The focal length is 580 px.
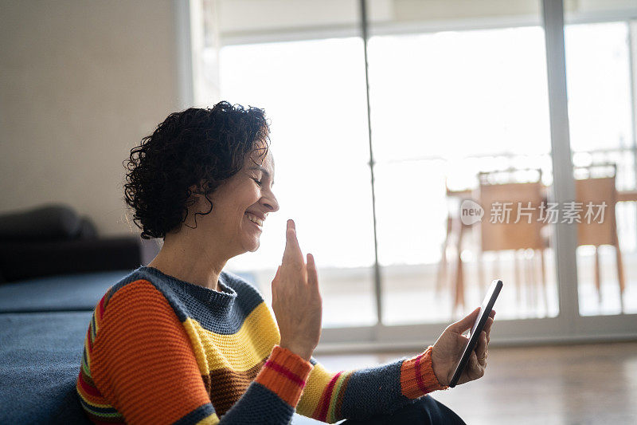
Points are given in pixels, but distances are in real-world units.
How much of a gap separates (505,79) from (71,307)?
2.67 meters

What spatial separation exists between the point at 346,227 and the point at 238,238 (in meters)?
3.75

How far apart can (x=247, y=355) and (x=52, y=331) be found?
818mm

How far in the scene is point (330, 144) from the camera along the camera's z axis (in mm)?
4426

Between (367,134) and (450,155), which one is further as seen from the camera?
(450,155)

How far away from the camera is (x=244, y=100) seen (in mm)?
3727

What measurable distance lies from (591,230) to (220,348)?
9.55 ft

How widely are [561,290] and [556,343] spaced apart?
11.5 inches

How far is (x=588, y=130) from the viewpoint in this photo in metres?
3.32

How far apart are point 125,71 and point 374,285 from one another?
73.4 inches

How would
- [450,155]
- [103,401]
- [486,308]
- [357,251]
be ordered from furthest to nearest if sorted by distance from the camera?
[357,251] → [450,155] → [486,308] → [103,401]

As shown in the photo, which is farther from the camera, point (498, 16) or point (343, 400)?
point (498, 16)

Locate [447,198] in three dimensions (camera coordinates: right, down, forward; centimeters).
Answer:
(83, -9, 375)

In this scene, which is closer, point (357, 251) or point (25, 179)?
point (25, 179)

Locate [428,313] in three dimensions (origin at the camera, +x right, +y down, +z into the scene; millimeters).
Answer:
(779, 715, 4109)

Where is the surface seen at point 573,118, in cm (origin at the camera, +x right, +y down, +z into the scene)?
(143, -53, 326)

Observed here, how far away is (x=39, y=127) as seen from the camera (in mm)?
3350

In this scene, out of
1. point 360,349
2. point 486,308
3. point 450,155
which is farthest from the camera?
point 450,155

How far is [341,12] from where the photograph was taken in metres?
5.12

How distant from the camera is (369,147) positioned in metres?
3.30

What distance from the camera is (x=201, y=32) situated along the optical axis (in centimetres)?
352

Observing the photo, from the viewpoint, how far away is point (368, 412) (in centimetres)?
113

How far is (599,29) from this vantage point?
3.28m
